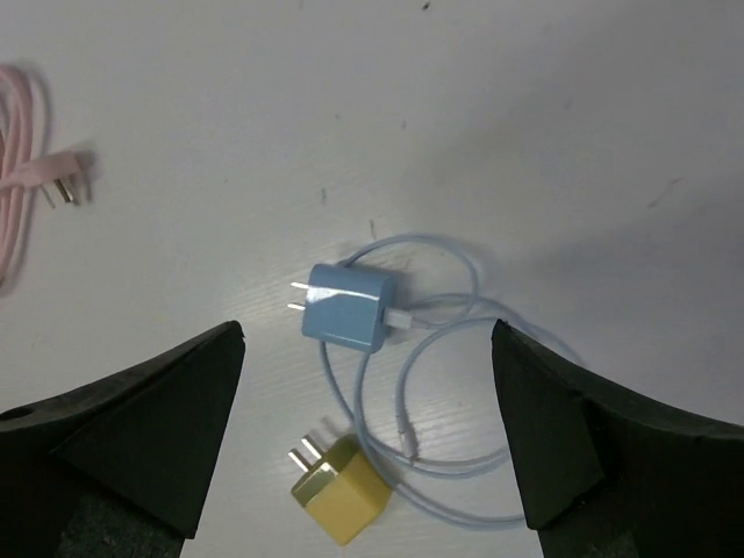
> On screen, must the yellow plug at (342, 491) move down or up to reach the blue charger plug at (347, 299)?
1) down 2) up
2)
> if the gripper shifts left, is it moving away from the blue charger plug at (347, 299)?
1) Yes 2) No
2)
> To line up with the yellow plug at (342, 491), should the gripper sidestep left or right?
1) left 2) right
1)
